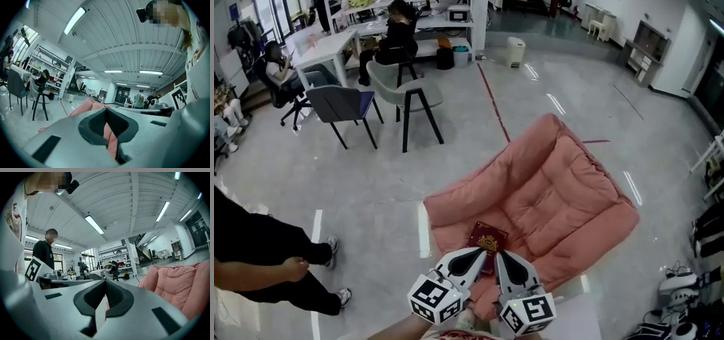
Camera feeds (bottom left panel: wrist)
From the spot at (118, 228), how far is the spot at (83, 218)? [m] Answer in JSON. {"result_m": 2.05}
What depth does the camera see the spot at (110, 214) at? [m] Answer in JSON. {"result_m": 1.69}
The spot at (110, 214) is how far from the spot at (115, 254)? [m] Answer in JSON. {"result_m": 2.10}
depth check: the spot at (118, 228) beyond the spot at (115, 265)? Answer in JSON. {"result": true}
